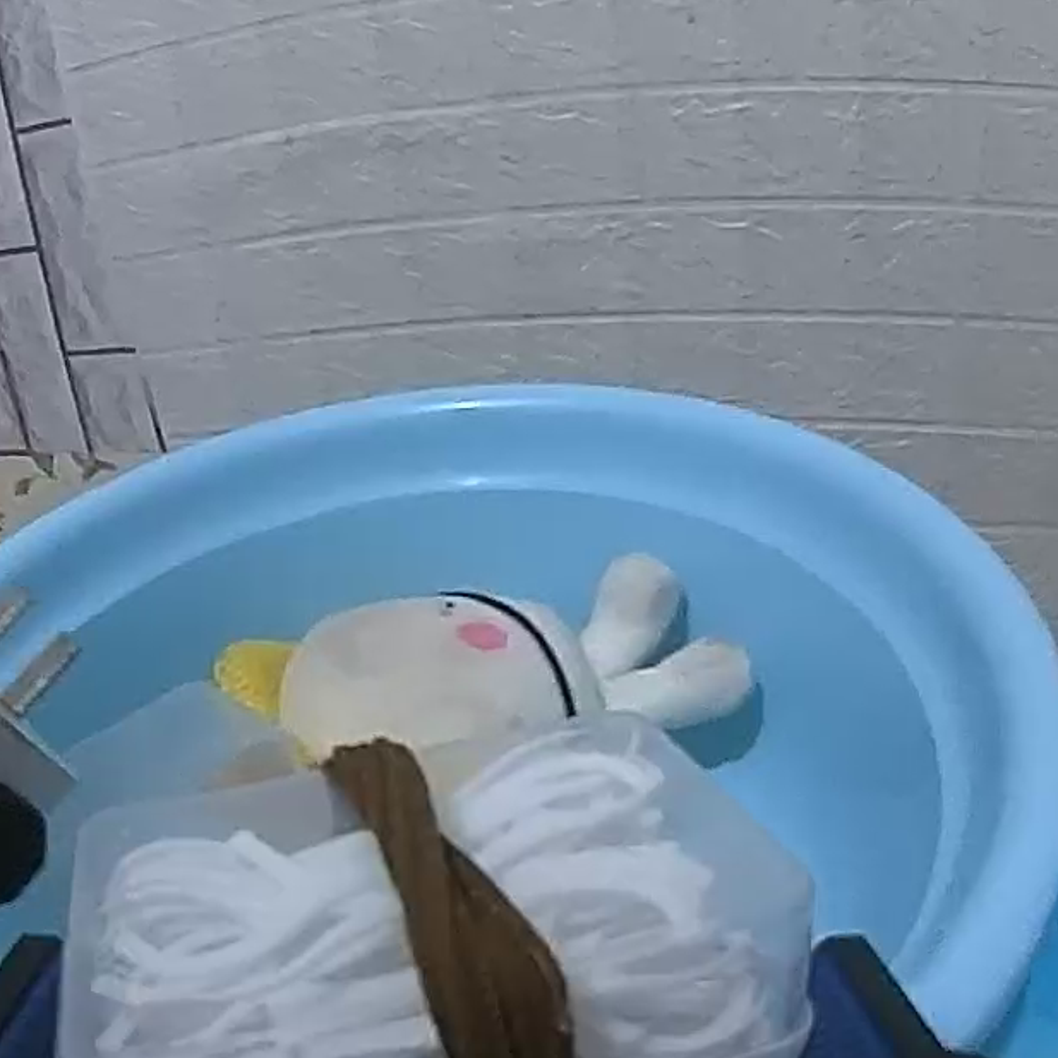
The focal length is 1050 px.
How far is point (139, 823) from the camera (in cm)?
12.5
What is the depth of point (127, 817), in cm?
12.7
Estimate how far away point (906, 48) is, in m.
0.491
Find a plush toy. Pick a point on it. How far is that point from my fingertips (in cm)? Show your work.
Where the fingertips would meet: at (452, 948), depth ≈ 12.9 cm
Plush toy: at (439, 667), depth ≈ 23.2 cm
Ahead = object depth - fingertip depth = 23.2 - 12.9 = 10.3 cm
Right of the fingertips ≈ -0.2 cm
Down from the fingertips ≈ -3.4 cm
Total distance = sqrt(ahead^2 + right^2 + down^2) = sqrt(10.3^2 + (-0.2)^2 + (-3.4)^2) = 10.8 cm
